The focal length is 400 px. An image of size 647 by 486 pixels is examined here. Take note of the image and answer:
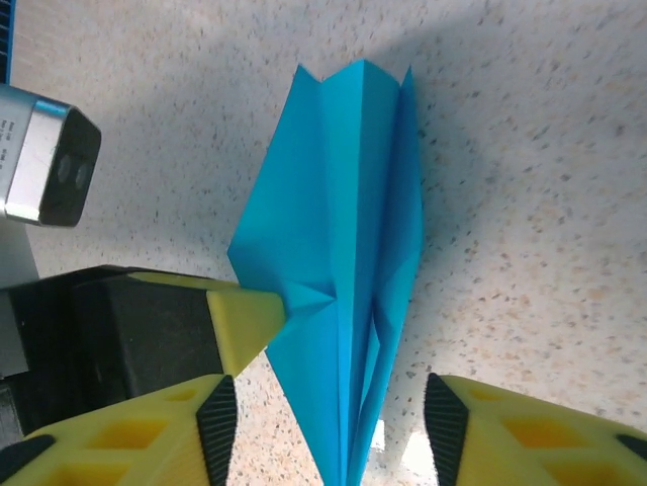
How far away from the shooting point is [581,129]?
150 millimetres

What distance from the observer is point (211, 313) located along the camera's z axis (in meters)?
0.143

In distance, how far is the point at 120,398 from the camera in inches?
5.48

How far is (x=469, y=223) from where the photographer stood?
6.81 inches

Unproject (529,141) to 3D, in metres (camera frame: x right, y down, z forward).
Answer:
(0.083, -0.043, 0.160)

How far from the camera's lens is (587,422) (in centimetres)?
6.5

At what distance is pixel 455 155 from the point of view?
0.178 m

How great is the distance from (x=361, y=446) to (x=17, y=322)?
0.450 feet

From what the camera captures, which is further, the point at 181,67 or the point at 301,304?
the point at 181,67

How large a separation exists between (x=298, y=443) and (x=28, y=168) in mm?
186

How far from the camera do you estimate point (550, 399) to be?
15.2 centimetres

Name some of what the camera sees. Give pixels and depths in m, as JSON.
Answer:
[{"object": "plane", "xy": [349, 254], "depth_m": 0.172}]

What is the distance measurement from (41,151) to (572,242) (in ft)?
0.634

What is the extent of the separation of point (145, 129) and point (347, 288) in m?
0.256

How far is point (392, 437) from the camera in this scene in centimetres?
19.0

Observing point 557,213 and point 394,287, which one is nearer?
point 557,213

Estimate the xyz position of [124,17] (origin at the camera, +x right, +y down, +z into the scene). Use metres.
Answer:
(-0.185, -0.211, 0.361)

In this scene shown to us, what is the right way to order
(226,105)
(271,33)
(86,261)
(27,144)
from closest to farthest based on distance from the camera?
(27,144) → (271,33) → (226,105) → (86,261)
